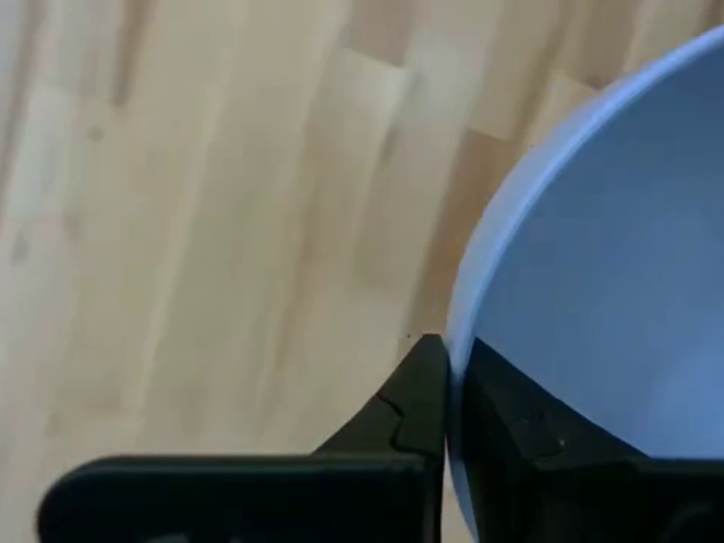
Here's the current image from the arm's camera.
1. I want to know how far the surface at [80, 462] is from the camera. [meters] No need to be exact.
Approximately 0.29 meters.
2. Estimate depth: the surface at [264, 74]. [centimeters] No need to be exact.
The depth is 27 centimeters.
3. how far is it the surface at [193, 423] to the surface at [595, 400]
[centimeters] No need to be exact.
My estimate is 24 centimeters.
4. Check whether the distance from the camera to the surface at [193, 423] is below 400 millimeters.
Yes
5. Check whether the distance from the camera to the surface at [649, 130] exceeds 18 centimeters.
No
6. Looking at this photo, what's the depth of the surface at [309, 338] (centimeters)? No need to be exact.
30 centimeters from the camera.
